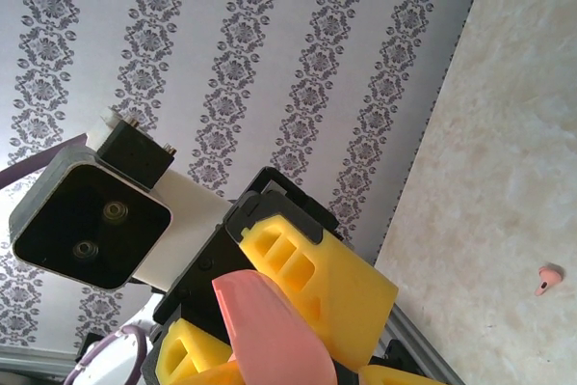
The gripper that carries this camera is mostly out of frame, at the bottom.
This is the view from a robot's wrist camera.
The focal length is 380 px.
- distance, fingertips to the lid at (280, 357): 2.3 cm
